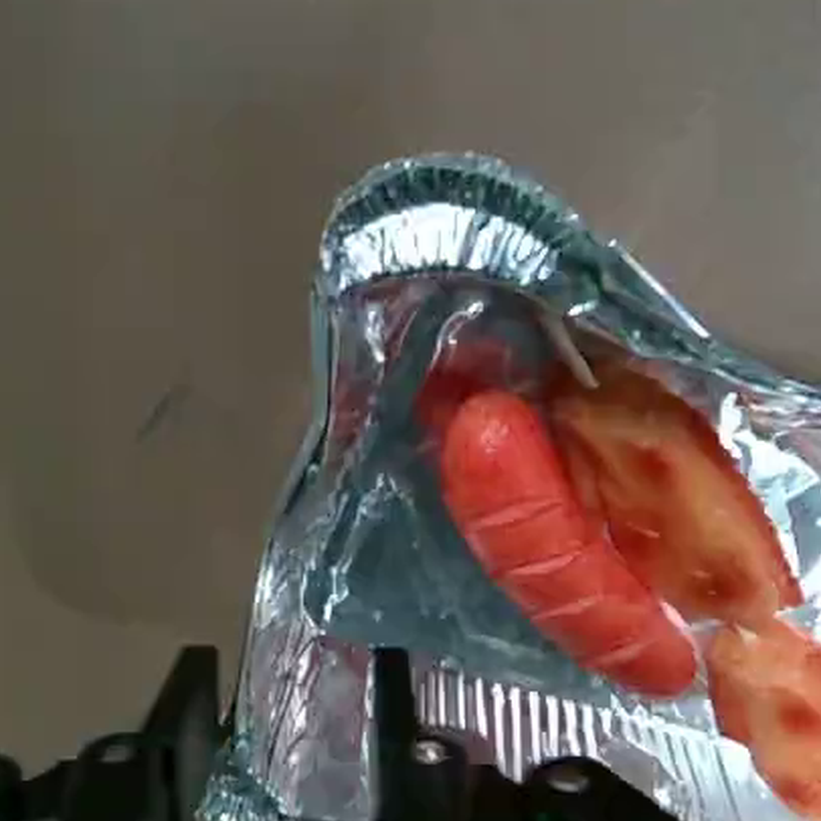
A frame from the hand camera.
Prompt: Find the gripper displacement, left-right and up-down in the camera view, that aligns it with the pan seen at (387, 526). Answer in a sentence.
Response: You'd go 0.019 metres right and 0.026 metres up.

Prompt: Find the gripper displacement, left-right and up-down in the camera view, that aligns it with the ingredients. Answer in a sentence.
Response: You'd go 0.068 metres right and 0.022 metres up.

Prompt: Moving forward 0.013 metres along where it's aimed, does the hand stay short of the pan? True or false?
Response: true

